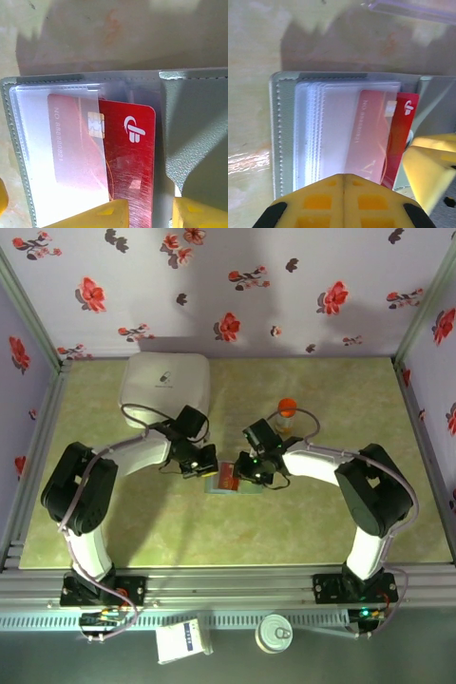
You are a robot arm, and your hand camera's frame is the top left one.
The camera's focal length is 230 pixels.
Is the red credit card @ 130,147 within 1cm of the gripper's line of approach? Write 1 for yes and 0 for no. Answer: 0
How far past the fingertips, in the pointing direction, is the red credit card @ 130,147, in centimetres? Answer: about 0.9cm
